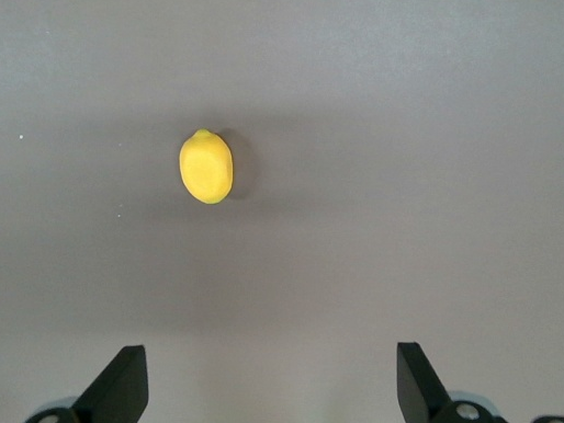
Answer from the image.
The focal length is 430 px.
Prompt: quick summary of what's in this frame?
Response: A single yellow lemon sits on a bare grey surface, with two black gripper fingers showing at the bottom edge.

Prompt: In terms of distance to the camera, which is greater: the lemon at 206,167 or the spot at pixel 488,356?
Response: spot at pixel 488,356

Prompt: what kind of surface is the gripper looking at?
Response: It's a plain, smooth grey surface.

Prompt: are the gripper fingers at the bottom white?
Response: No, they're black.

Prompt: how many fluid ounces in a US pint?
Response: 16 fluid ounces

